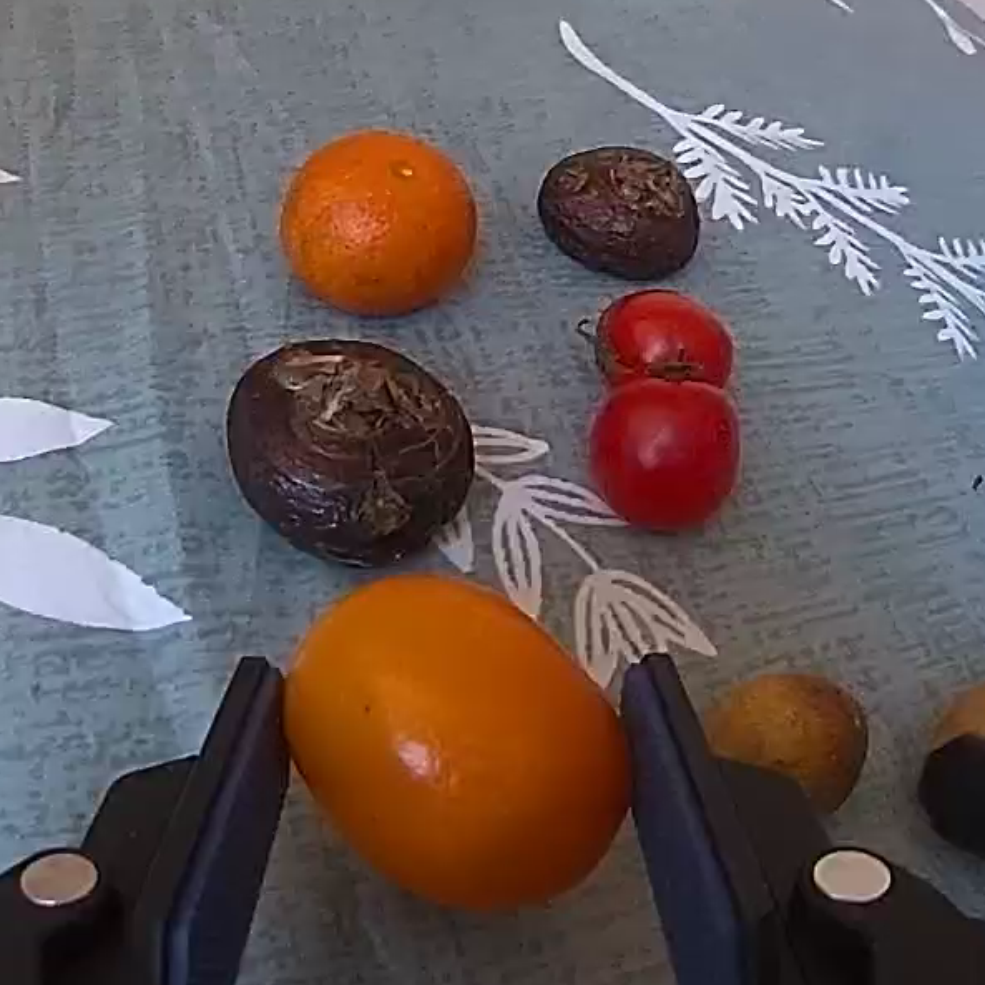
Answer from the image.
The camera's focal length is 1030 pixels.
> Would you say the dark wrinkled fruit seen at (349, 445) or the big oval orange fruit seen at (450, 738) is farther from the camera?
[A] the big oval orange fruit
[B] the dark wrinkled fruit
B
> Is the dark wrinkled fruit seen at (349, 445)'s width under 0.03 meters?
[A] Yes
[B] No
B
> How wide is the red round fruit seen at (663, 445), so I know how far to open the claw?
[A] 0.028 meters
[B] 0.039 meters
A
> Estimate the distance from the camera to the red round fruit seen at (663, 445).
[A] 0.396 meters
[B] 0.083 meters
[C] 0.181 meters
C
